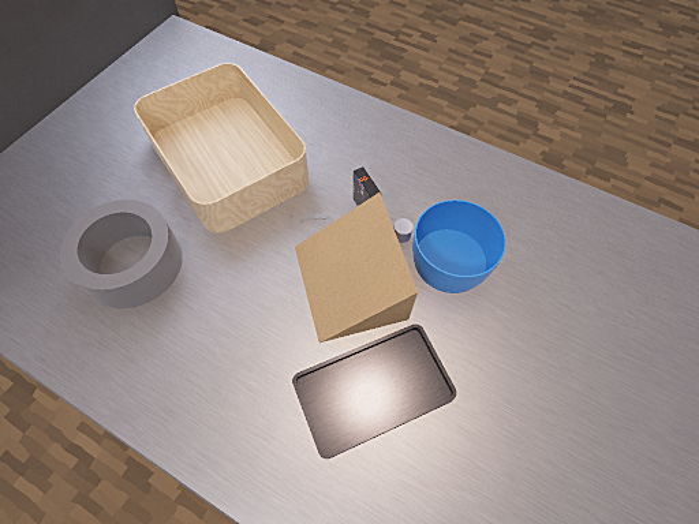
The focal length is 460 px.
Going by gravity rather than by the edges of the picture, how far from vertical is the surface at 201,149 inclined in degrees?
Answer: 90
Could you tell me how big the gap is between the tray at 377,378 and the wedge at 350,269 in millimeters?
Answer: 10
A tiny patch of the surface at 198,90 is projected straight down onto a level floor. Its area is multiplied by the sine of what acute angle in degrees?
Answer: 0
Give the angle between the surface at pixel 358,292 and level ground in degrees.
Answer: 35
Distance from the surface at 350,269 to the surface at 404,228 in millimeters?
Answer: 89
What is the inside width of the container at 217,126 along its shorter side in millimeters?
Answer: 140
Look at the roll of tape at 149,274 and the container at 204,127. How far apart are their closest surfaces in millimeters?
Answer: 34
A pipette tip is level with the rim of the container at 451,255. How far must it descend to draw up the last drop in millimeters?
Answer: 50
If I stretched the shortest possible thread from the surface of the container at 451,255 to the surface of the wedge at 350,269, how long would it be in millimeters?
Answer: 22
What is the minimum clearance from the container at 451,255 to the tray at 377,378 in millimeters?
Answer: 48
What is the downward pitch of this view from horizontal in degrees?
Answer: 62
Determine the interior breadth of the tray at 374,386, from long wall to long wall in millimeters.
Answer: 77
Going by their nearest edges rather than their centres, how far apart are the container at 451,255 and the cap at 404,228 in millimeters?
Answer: 7
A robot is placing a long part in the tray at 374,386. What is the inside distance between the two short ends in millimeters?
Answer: 137
